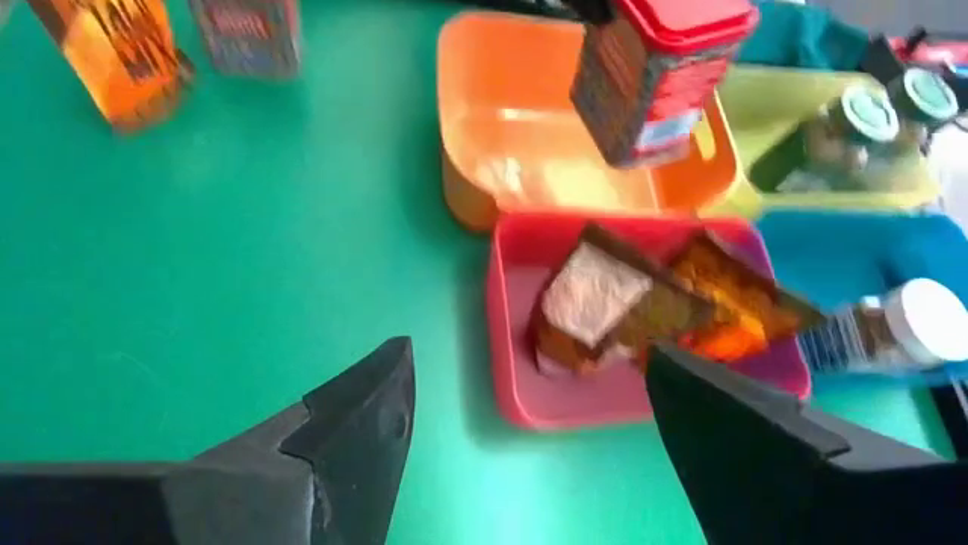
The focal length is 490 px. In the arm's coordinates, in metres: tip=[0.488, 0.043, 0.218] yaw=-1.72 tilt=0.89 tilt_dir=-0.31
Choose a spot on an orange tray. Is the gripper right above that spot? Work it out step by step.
Orange tray: pixel (499, 168)
Spot straight below the gripper: (442, 477)
Offset right in the picture ~ 0.033 m
Offset up in the picture ~ 0.225 m
Picture right, in the arm's axes = (cos(yaw), sin(yaw)) = (cos(-1.72), sin(-1.72)) = (-0.149, -0.989)
Picture up, in the arm's axes = (-sin(yaw), cos(yaw)) = (0.989, -0.149)
Move = offset right * picture right + offset up * picture up = 0.033 * (-0.149, -0.989) + 0.225 * (0.989, -0.149) = (0.218, -0.066) m
Goal = tip + move = (0.488, 0.043) + (0.218, -0.066) = (0.706, -0.023) m
Length of the move = sqrt(0.218**2 + (-0.066)**2) = 0.228 m
Lined up (within 0.02 m)? 0.228 >= 0.02, so no
